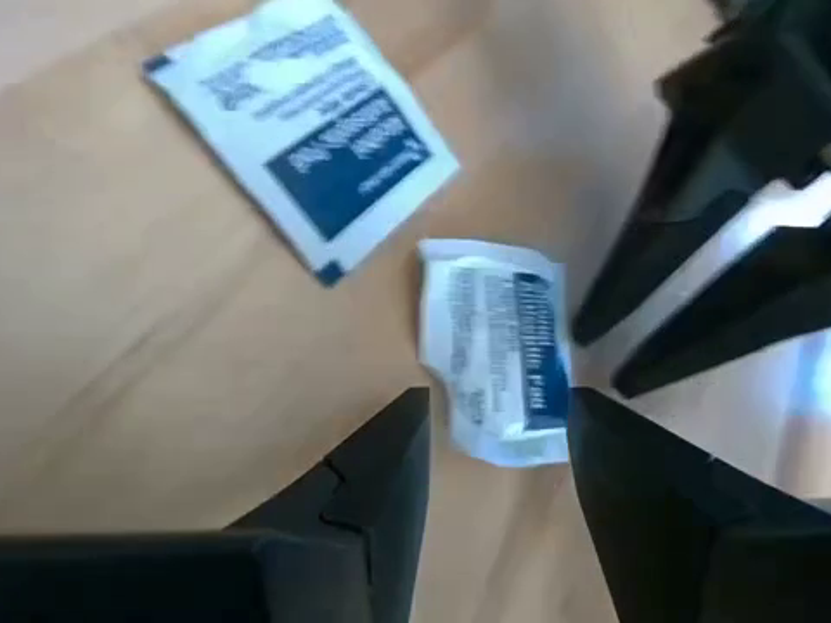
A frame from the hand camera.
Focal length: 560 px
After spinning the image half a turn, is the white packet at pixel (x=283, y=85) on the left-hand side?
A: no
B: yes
A
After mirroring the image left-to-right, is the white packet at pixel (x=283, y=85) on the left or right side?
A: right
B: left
A
